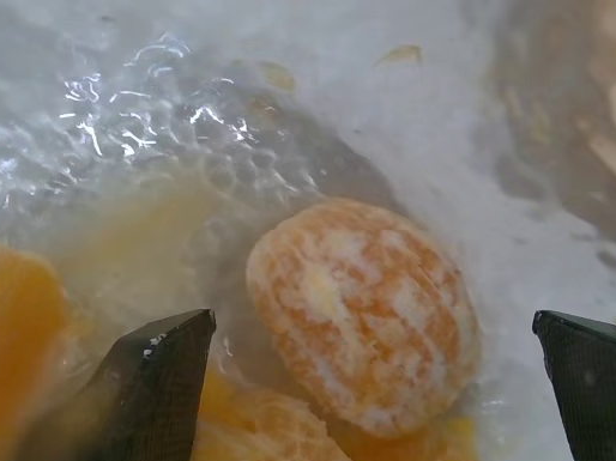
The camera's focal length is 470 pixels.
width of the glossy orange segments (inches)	1.7
